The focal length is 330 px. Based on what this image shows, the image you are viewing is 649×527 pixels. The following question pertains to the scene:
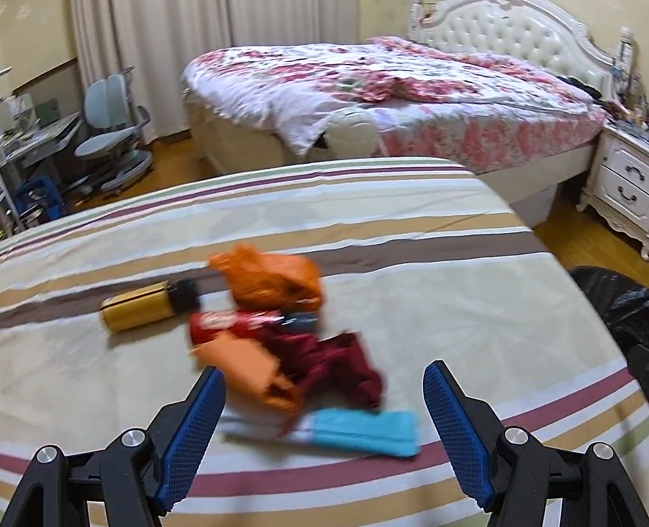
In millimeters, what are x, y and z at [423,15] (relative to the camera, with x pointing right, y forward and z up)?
(848, 2182, 2178)

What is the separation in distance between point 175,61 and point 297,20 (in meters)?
1.103

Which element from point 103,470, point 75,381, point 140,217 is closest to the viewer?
point 103,470

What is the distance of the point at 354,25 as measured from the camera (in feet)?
8.587

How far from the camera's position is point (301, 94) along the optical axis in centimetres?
60.8

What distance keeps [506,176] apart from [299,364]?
40.63 inches

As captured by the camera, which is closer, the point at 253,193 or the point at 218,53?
the point at 253,193

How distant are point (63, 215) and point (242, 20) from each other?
6.654 feet

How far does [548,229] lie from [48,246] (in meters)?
1.766

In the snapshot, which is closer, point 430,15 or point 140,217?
point 140,217

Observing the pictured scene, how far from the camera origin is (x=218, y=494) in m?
0.117

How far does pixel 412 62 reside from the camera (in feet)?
3.890

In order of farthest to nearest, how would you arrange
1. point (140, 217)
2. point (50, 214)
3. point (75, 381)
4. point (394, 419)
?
point (50, 214) → point (140, 217) → point (75, 381) → point (394, 419)

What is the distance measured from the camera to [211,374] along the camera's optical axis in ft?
0.346

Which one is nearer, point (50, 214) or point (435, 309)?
point (435, 309)

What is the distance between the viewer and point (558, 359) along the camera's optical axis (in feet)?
0.531

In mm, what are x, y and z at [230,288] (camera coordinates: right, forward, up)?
(-52, 179, -13)

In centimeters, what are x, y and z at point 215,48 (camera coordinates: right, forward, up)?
(-87.7, 217.9, 177.0)

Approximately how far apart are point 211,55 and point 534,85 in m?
1.701

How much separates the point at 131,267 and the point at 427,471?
0.856 feet

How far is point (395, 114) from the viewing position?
2.027 ft

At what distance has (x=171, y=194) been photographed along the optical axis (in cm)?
34.5

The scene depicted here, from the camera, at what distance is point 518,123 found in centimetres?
79.9
